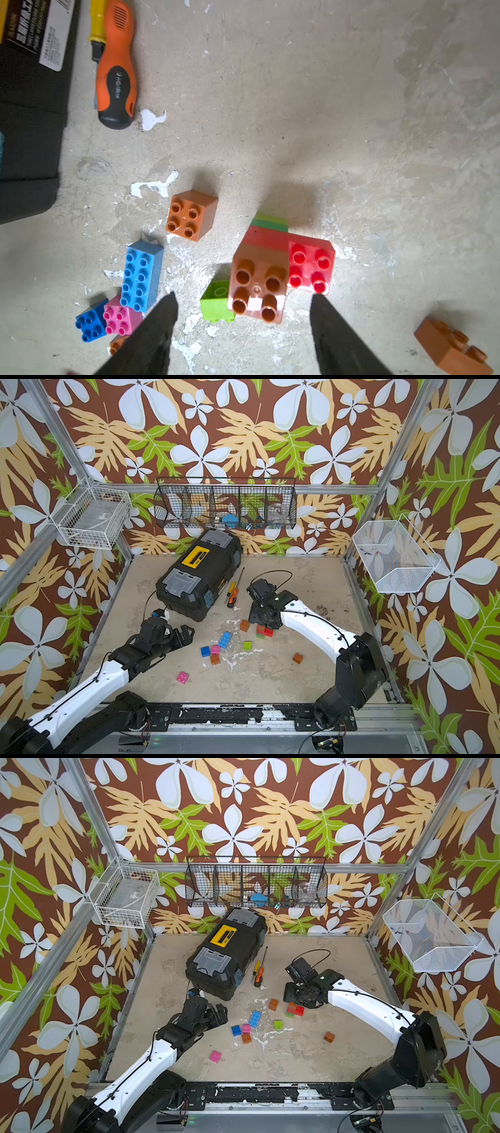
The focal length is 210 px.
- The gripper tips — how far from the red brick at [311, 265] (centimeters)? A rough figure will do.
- It's 7 cm.
